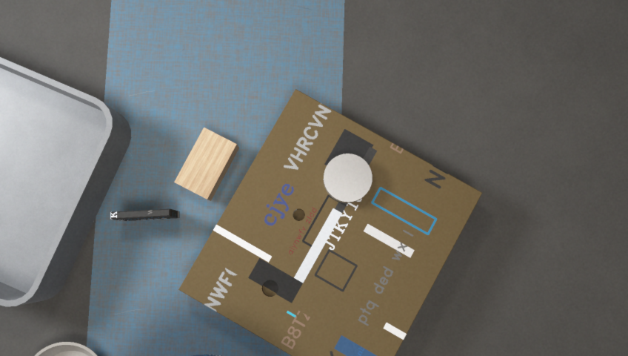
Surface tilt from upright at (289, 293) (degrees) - 90°
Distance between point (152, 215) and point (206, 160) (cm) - 7 cm
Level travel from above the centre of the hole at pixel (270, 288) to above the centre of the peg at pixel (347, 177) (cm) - 11 cm
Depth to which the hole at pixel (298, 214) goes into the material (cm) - 1 cm
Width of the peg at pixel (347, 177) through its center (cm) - 4 cm
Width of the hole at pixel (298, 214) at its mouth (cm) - 1 cm
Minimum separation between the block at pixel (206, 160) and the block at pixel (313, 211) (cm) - 2 cm
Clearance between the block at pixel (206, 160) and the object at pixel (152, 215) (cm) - 2 cm
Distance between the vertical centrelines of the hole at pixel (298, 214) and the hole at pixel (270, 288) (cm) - 7 cm
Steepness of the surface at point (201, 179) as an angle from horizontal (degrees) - 0°
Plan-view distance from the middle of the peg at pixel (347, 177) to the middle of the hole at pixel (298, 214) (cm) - 5 cm
